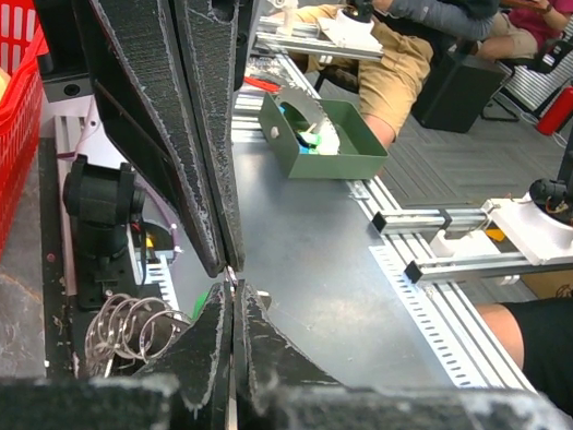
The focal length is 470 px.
Prompt: If you stretched a string from the point at 160,35 straight to the point at 562,52, how long would it be?
Response: roughly 4.13 metres

Prompt: distance from the point at 467,120 to the point at 392,318?
Response: roughly 2.95 metres

Prompt: What's the spatial distance between the point at 473,164 and the point at 277,45?
Response: roughly 2.10 metres

Prompt: Tell me how far into the scene the point at 160,35 sits, measured from the camera.
Response: roughly 0.13 metres

Prompt: At what distance from the camera does the point at 562,52 appear?
Response: roughly 3.58 metres

Prompt: Tell me the distance from the camera to the point at 277,45.
Response: roughly 1.29 metres

Prompt: How far is the point at 467,120 from where the picture was taken?
Response: roughly 3.33 metres

Prompt: Is the point at 392,318 further away from the camera than the point at 569,236?
Response: no

